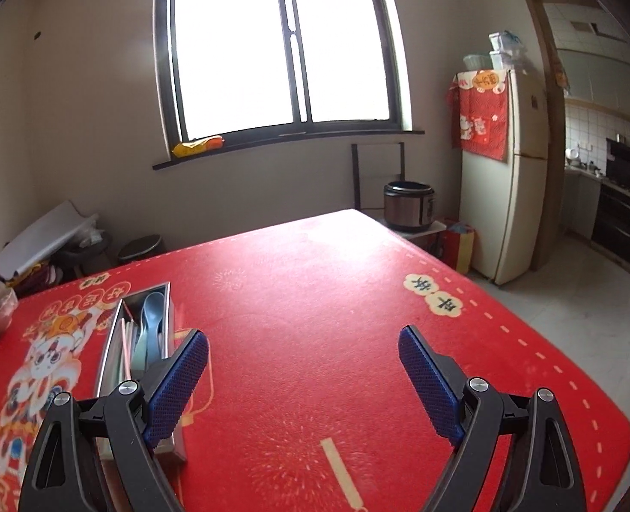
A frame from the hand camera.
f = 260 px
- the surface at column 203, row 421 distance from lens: 20 cm.
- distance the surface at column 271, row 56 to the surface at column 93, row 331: 149 cm.
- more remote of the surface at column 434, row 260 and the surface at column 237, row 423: The surface at column 434, row 260.
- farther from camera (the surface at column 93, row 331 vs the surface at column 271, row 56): The surface at column 271, row 56.
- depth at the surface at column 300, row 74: 122 cm.
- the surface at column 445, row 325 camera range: 29 cm.
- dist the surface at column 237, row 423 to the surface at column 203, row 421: 4 cm.
